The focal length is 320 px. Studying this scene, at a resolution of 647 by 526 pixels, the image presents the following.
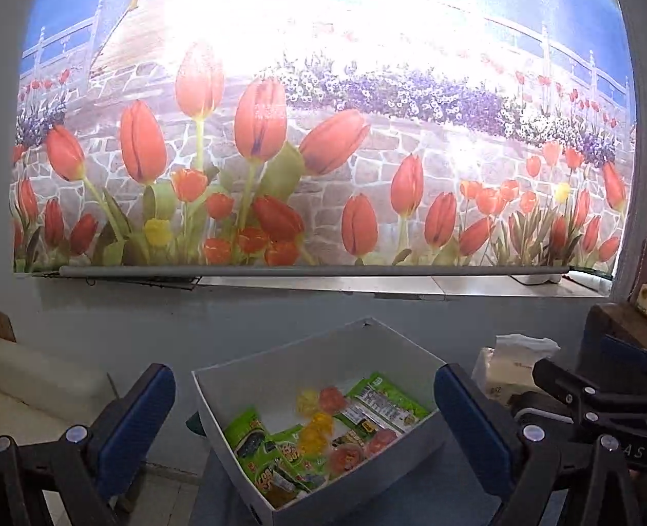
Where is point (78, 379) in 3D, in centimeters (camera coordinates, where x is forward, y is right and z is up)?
(55.4, -59.1, -28.0)

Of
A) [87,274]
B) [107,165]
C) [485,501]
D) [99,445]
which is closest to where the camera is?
[99,445]

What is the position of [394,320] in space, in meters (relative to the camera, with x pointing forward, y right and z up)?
(0.578, 0.134, -0.108)

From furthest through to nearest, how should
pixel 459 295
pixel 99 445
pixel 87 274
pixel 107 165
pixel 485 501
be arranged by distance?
pixel 459 295 → pixel 87 274 → pixel 107 165 → pixel 485 501 → pixel 99 445

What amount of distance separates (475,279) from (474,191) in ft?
0.762

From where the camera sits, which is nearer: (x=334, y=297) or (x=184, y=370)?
(x=334, y=297)

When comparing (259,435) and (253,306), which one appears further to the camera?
(253,306)

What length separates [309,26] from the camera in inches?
14.84

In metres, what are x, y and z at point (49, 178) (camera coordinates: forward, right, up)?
(0.402, -0.502, 0.163)

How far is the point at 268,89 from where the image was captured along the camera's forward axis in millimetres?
410

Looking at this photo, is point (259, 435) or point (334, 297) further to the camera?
point (334, 297)

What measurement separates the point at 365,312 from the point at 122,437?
20.76 inches

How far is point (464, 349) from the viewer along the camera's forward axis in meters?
0.601

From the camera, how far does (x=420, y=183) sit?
1.594 feet

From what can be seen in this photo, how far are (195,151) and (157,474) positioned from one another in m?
1.008

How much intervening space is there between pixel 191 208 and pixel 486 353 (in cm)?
54.0

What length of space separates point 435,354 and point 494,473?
58.6 centimetres

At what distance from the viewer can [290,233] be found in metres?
0.495

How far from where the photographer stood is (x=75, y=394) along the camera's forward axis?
52.7 centimetres

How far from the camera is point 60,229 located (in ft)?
1.447

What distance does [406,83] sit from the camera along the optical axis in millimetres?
422

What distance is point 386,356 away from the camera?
1.547ft

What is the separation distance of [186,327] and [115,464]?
56.8 cm
